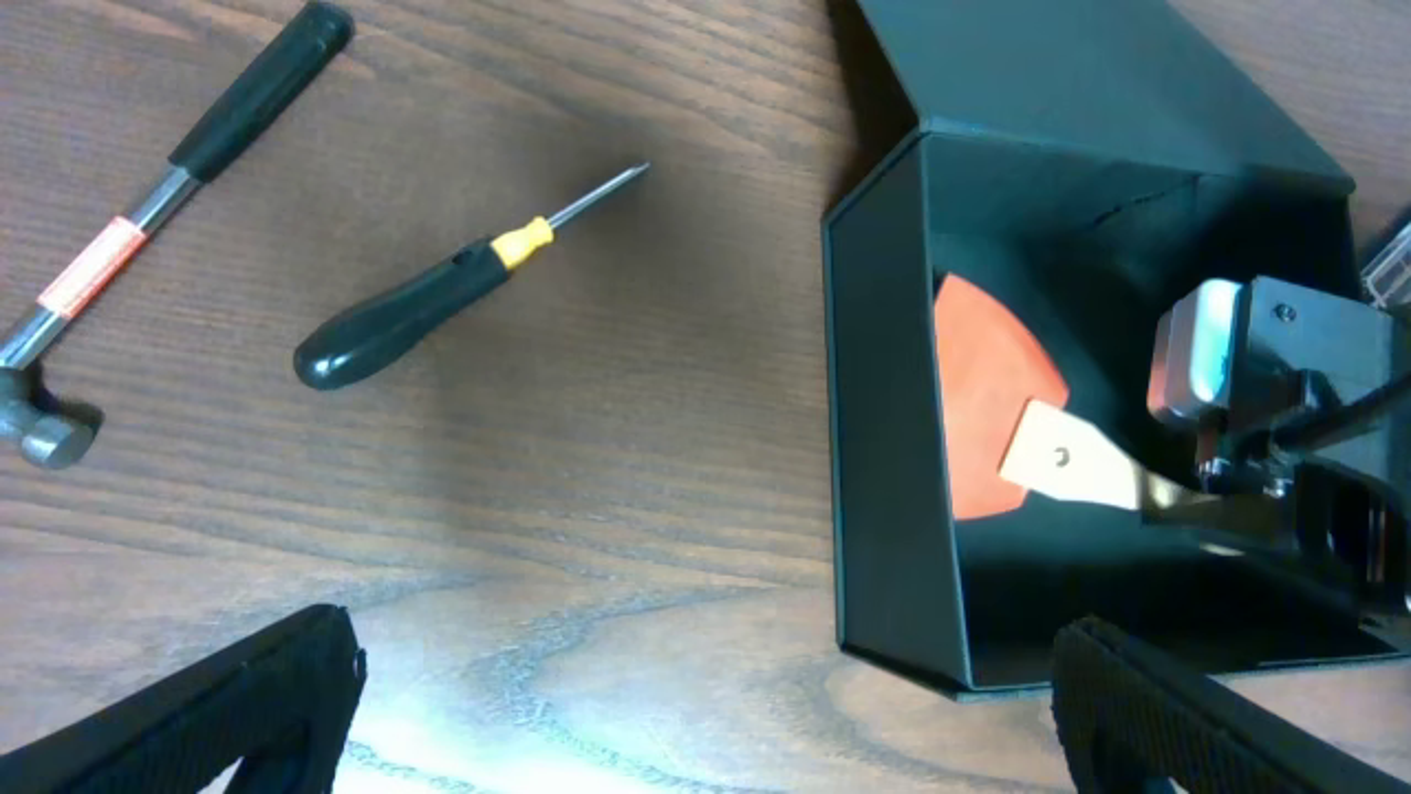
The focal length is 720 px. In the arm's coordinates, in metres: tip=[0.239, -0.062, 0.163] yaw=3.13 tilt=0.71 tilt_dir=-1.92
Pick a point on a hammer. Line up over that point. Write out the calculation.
Hammer: at (51, 437)
Going straight down, the gripper lands at: (571, 585)
Error right in the image ≈ -0.161 m
Error up in the image ≈ 0.043 m
Image right, in the arm's axes = (cos(yaw), sin(yaw)) = (cos(3.13), sin(3.13)) = (-1.000, 0.012)
Image up, in the arm's axes = (-sin(yaw), cos(yaw)) = (-0.012, -1.000)
Move = error right · image right + error up · image up = -0.161 · (-1.000, 0.012) + 0.043 · (-0.012, -1.000) = (0.160, -0.045) m
Goal = tip + move = (0.239, -0.062) + (0.160, -0.045) = (0.399, -0.107) m
Length of the move = √(0.160² + (-0.045)²) = 0.166 m
Lined up to begin with (within 0.02 m)? 0.166 ≥ 0.02, so no
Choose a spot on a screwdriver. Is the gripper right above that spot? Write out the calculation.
Screwdriver: at (380, 329)
Going straight down, the gripper lands at: (571, 585)
Error right in the image ≈ -0.071 m
Error up in the image ≈ 0.084 m
Image right, in the arm's axes = (cos(yaw), sin(yaw)) = (cos(3.13), sin(3.13)) = (-1.000, 0.012)
Image up, in the arm's axes = (-sin(yaw), cos(yaw)) = (-0.012, -1.000)
Move = error right · image right + error up · image up = -0.071 · (-1.000, 0.012) + 0.084 · (-0.012, -1.000) = (0.070, -0.085) m
Goal = tip + move = (0.239, -0.062) + (0.070, -0.085) = (0.309, -0.147) m
Length of the move = √(0.070² + (-0.085)²) = 0.110 m
Lined up (within 0.02 m)? 0.110 ≥ 0.02, so no
